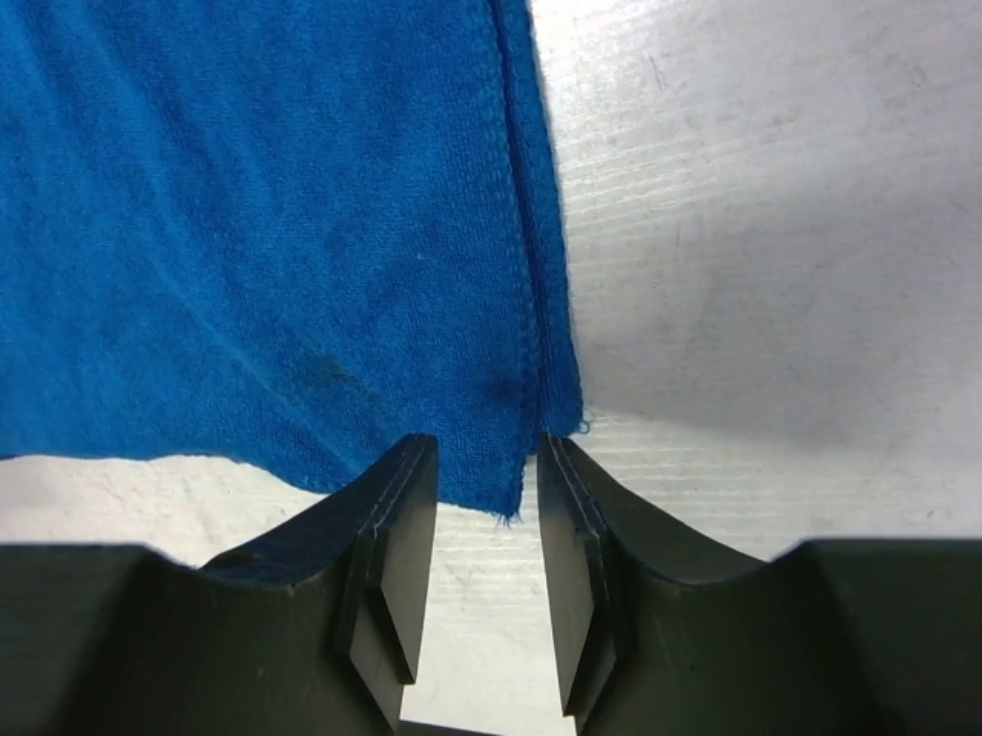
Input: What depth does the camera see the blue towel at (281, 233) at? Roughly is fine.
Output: Around 6 in.
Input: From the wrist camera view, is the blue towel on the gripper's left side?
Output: Yep.
